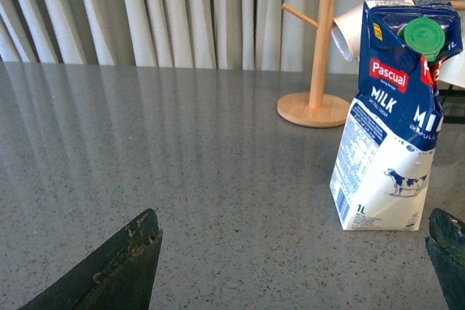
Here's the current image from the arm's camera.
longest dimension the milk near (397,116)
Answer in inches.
approximately 8 inches
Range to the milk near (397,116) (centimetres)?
approximately 24 centimetres
